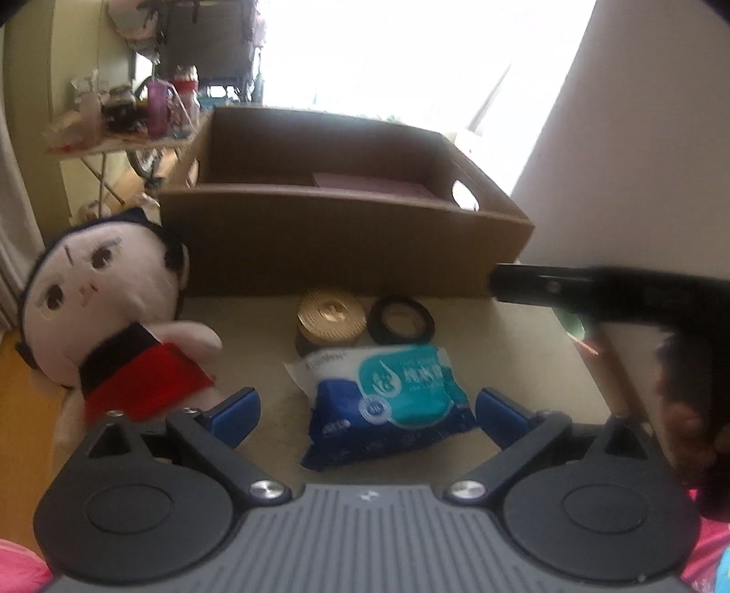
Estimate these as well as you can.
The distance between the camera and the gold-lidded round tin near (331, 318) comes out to 27.8 centimeters.
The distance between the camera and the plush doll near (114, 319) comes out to 16.6 centimeters.
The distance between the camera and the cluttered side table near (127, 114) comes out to 71.8 centimeters.
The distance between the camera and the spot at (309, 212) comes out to 27.9 centimeters.
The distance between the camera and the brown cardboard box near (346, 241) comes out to 31.2 centimeters.
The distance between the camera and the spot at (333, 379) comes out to 22.1 centimeters.
